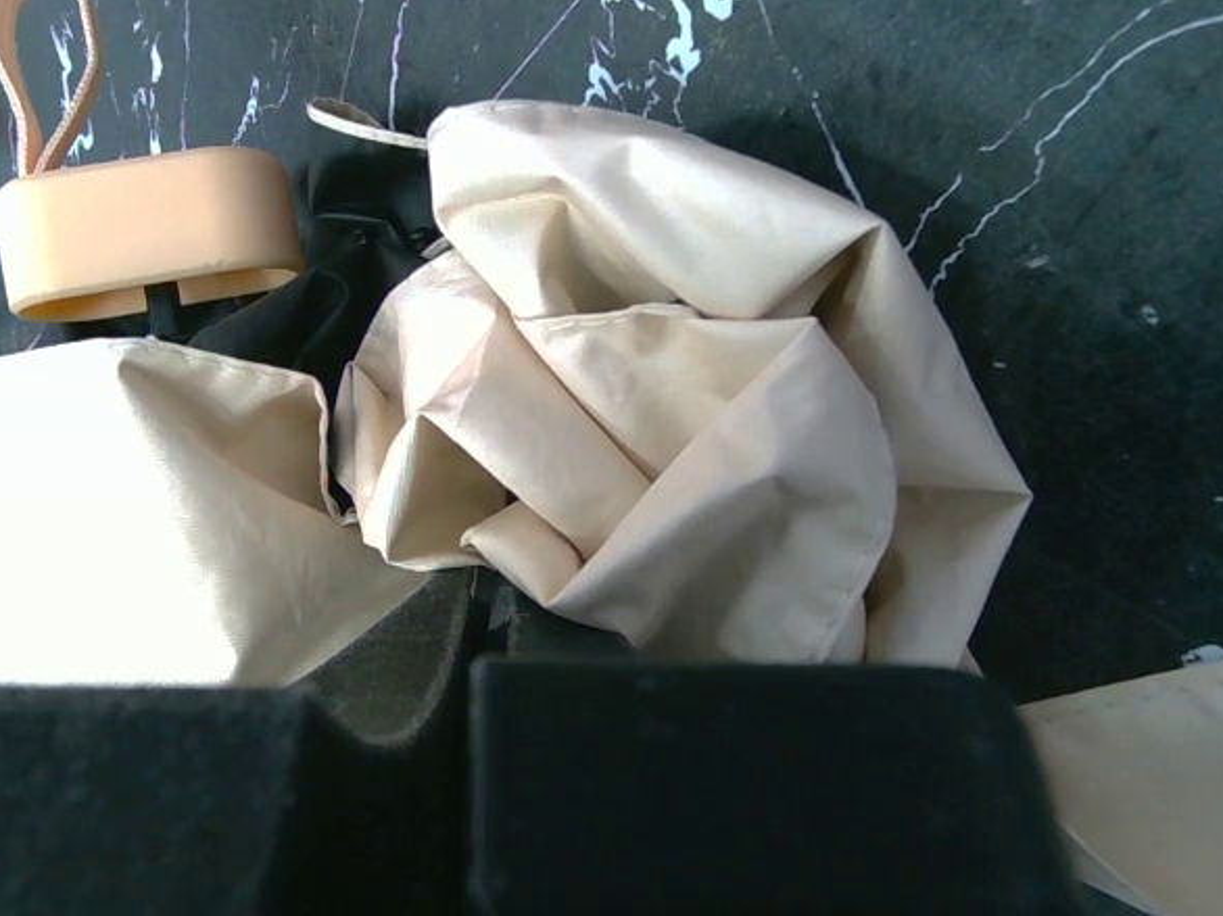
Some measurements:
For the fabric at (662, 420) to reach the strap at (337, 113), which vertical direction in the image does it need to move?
up
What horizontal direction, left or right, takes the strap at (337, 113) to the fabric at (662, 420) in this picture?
right
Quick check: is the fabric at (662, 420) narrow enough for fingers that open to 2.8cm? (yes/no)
no
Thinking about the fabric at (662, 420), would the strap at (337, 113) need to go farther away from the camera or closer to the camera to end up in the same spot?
closer
